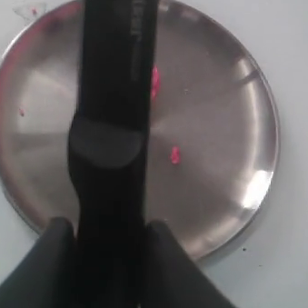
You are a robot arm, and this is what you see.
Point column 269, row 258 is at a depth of 15.0 inches.
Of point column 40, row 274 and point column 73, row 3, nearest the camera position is point column 40, row 274.
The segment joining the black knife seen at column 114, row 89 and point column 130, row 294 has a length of 1.9 inches.
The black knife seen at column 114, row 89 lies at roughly 4.0 inches from the camera.
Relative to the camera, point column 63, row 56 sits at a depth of 15.8 inches.
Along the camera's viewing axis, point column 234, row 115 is 16.2 inches out.
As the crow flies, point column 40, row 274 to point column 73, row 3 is 14.8 inches.
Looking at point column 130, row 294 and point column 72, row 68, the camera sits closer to point column 130, row 294.
